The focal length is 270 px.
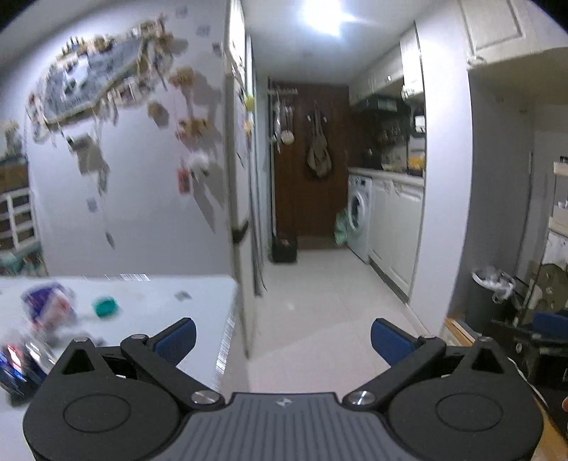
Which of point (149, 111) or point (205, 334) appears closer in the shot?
point (205, 334)

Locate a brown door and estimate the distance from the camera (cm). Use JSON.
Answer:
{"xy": [312, 159], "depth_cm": 291.7}

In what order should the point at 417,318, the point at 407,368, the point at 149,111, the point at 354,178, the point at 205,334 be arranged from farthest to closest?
the point at 354,178, the point at 417,318, the point at 149,111, the point at 205,334, the point at 407,368

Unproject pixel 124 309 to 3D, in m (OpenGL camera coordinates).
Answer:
(-0.301, -0.095, -0.430)

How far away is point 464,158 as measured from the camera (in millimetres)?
958

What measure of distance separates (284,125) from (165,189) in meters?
2.251

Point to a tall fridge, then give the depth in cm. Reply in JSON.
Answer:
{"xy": [238, 198], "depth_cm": 106.7}

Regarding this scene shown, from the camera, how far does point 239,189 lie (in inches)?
43.25

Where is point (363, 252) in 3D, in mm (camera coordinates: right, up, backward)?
(795, 69, -2557)

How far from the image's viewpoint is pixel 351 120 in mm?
2806

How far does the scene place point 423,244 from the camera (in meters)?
1.438

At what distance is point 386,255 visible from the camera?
2.076 m

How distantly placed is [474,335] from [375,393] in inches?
52.47

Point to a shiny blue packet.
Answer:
[18,362]

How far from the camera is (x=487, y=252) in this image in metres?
1.035

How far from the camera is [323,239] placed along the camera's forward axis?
3.243 meters

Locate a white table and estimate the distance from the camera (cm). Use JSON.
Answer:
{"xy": [149, 301], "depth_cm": 46.0}

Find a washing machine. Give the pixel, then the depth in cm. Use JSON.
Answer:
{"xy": [359, 216], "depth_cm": 254.1}

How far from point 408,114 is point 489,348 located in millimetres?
2781

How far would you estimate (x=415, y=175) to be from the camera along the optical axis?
1.502 meters

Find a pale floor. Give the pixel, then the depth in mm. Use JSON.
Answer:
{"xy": [320, 301], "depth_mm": 1919}

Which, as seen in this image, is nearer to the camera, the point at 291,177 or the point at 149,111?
the point at 149,111

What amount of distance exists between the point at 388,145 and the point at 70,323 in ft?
10.400
